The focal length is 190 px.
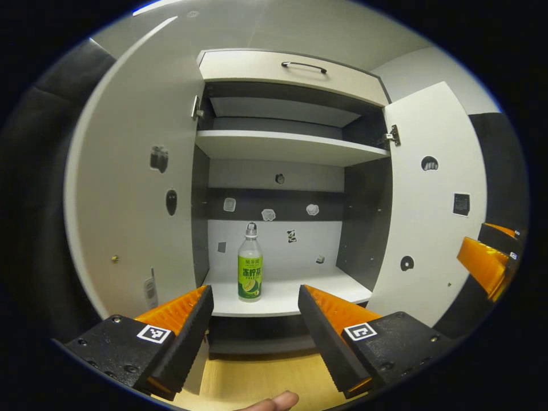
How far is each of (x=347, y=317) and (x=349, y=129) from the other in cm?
65.9

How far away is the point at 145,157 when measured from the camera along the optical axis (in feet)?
0.482

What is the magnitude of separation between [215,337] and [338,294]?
401 millimetres

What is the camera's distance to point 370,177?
1.570ft

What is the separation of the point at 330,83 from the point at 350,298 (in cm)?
62.6

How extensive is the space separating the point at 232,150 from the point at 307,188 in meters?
0.297

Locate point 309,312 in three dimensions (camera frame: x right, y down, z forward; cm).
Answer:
(2.8, 8.7, 10.9)

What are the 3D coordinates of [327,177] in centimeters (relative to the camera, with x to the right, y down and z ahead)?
(19.4, -11.3, 63.2)

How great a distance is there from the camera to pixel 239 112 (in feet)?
1.720

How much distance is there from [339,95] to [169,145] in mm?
408

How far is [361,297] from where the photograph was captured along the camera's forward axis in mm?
405

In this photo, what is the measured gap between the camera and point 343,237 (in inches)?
24.55

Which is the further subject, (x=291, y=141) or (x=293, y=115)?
(x=293, y=115)

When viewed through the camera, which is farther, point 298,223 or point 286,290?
point 298,223

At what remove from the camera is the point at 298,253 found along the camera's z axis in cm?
62.3

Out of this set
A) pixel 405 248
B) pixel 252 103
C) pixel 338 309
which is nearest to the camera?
pixel 338 309

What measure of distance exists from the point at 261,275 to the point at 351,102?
55.3 centimetres

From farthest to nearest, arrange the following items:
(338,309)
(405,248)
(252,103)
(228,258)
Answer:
(228,258), (252,103), (405,248), (338,309)

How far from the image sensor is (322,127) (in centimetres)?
62.0

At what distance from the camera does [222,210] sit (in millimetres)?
570

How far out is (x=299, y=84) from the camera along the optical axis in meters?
0.330

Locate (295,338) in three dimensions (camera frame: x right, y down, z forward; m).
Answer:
(0.082, 0.469, 0.423)
